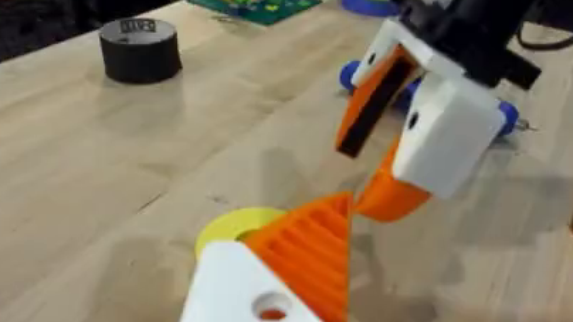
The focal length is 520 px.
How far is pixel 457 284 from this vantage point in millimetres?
370

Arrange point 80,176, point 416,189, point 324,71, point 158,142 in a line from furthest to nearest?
point 324,71
point 158,142
point 80,176
point 416,189

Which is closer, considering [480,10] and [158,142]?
[480,10]

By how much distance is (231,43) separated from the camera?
28.40 inches

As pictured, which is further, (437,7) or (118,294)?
(118,294)

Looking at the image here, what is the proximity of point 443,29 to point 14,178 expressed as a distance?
0.373 m

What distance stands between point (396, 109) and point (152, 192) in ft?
0.949

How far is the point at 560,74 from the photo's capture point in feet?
2.307

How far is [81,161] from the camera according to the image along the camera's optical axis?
1.576ft

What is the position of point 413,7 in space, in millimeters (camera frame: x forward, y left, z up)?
(283, -70, 85)

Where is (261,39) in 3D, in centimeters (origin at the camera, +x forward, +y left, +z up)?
(74.2, 3.3, 17.1)

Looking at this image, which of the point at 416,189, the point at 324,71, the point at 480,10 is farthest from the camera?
the point at 324,71

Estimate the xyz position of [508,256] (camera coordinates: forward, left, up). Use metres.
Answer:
(0.396, -0.178, -0.076)

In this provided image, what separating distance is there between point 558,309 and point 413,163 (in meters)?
0.180

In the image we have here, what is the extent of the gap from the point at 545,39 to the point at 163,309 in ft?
2.478

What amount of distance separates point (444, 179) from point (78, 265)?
0.850 feet

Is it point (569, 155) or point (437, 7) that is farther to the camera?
point (569, 155)

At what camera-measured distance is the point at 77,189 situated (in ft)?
1.467

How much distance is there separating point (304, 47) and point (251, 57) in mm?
85

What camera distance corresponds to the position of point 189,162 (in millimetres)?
485

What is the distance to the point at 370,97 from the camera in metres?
0.360

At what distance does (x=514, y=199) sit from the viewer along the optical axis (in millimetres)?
459

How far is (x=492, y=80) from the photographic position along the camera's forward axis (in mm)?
258
